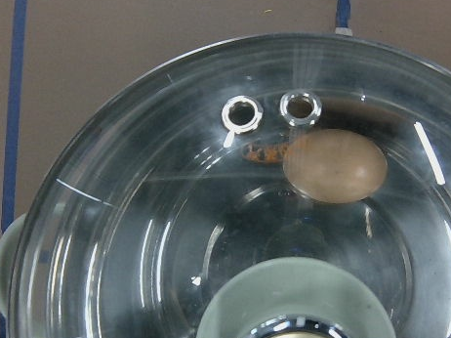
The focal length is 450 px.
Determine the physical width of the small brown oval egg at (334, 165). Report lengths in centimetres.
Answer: 4.1
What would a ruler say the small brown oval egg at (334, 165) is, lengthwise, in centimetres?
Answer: 5.8
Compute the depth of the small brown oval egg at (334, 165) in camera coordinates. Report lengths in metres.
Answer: 0.249
